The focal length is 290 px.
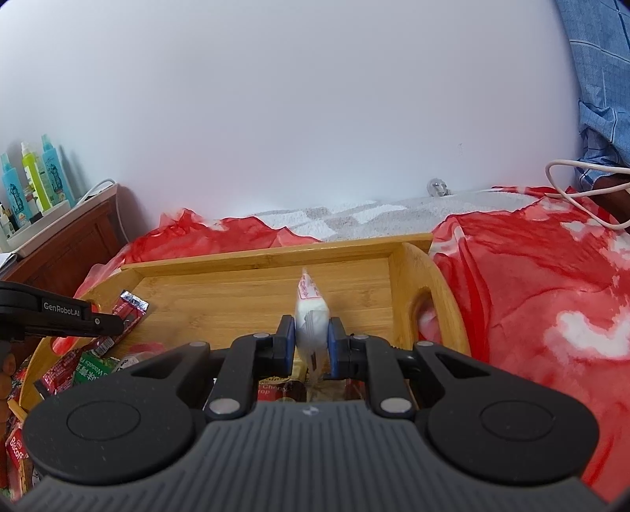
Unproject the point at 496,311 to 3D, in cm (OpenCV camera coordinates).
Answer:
(13.9, 4.6, 18.6)

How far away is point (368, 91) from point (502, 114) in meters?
0.24

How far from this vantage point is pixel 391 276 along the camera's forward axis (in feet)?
0.78

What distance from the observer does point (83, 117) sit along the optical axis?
0.49 m

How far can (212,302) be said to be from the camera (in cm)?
26.1

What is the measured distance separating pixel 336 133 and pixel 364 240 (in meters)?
0.26

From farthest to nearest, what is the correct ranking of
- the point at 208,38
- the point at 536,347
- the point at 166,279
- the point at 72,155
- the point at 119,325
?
the point at 72,155, the point at 208,38, the point at 166,279, the point at 119,325, the point at 536,347

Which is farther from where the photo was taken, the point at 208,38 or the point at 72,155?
the point at 72,155

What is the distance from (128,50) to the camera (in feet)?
1.32

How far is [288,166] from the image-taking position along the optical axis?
19.65 inches

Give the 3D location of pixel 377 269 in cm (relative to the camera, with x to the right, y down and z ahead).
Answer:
(5.7, 1.6, 25.3)

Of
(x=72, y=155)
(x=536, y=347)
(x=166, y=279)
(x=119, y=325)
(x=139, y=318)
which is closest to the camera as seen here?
(x=536, y=347)

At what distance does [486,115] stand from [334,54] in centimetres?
27.1

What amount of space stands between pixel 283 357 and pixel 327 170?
0.44 m

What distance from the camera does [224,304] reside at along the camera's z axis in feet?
0.84

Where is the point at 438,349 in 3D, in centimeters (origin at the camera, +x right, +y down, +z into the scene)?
(4.0, 3.1, 8.3)

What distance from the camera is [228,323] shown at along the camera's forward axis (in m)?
0.23

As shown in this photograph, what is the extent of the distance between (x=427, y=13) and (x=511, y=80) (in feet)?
0.59

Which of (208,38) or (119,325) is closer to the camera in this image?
(119,325)

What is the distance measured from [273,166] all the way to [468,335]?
429 millimetres

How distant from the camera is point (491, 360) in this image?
15.1 centimetres

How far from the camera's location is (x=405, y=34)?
1.156ft

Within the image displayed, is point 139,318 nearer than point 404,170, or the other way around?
point 139,318
